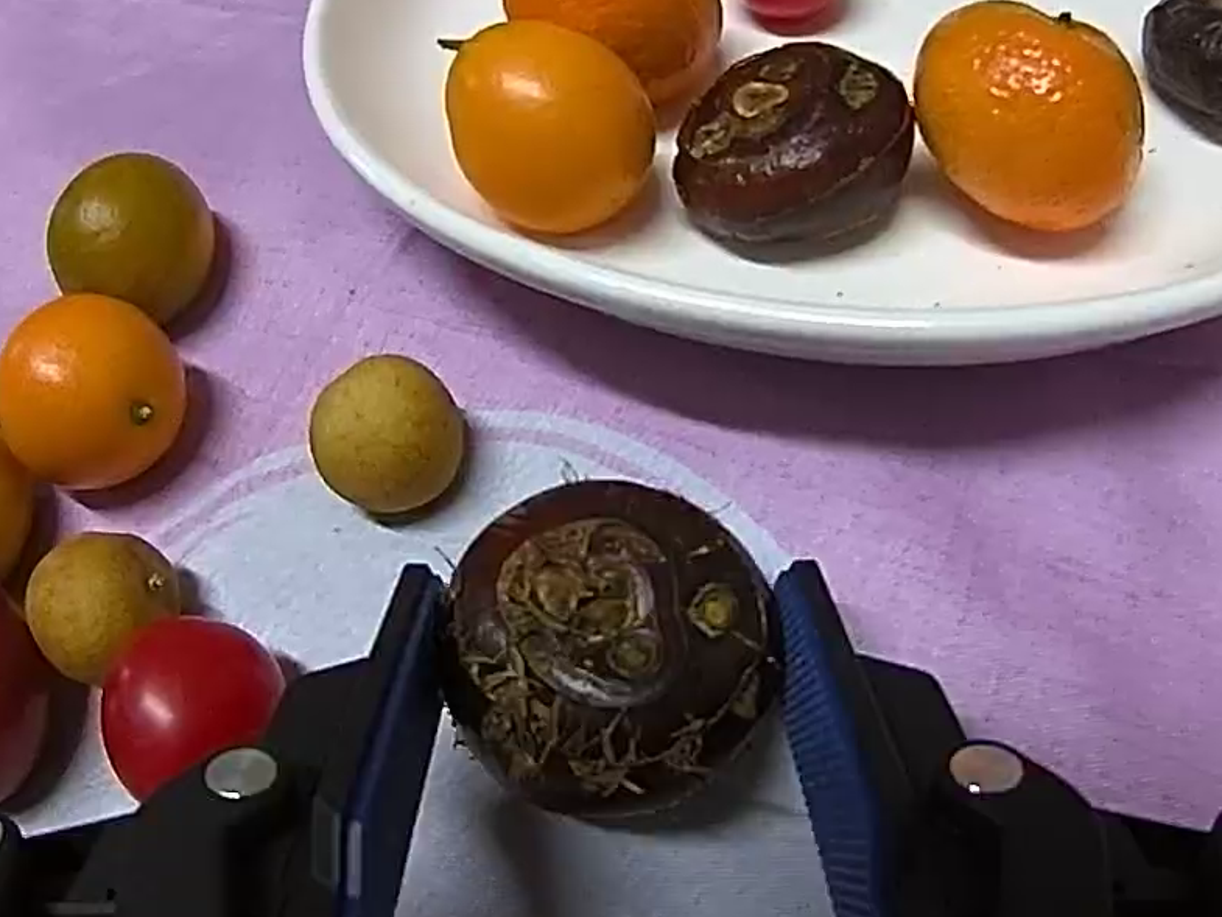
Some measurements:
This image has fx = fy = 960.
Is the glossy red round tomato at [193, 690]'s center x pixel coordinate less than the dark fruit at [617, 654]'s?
Yes.
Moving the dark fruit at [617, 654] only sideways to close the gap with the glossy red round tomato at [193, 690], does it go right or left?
Left.
